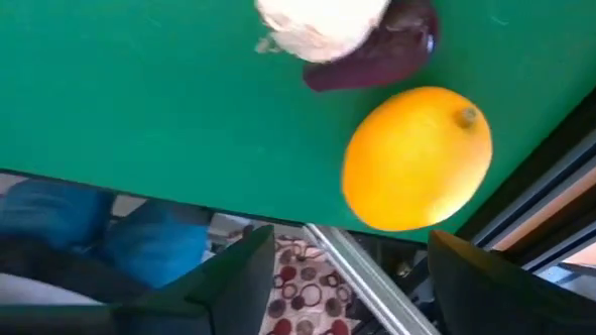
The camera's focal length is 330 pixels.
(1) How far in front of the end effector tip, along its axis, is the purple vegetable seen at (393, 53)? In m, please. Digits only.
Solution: 0.024
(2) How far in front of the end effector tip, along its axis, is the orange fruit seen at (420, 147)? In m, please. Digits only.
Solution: 0.023
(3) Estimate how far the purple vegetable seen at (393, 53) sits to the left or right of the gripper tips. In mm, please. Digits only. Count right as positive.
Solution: 13
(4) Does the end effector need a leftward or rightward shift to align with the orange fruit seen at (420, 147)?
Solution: right
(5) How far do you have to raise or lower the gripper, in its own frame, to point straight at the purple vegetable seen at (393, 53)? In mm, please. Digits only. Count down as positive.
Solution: -58
